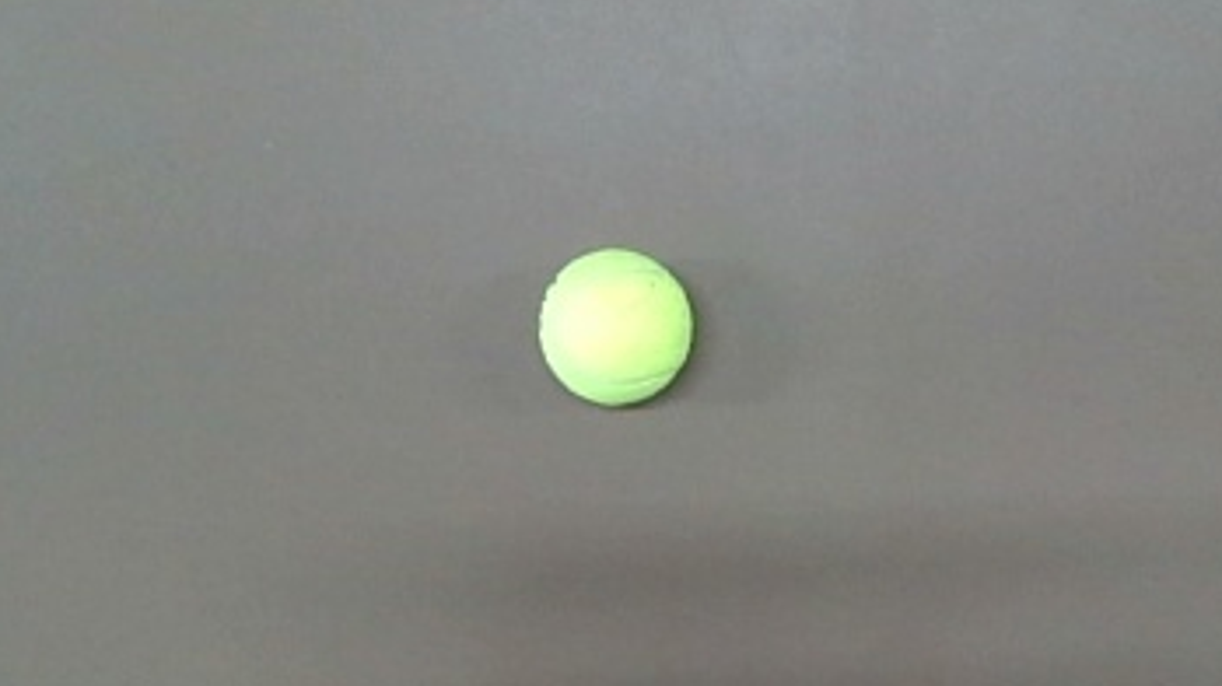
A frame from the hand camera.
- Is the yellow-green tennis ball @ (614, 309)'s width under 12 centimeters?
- Yes.
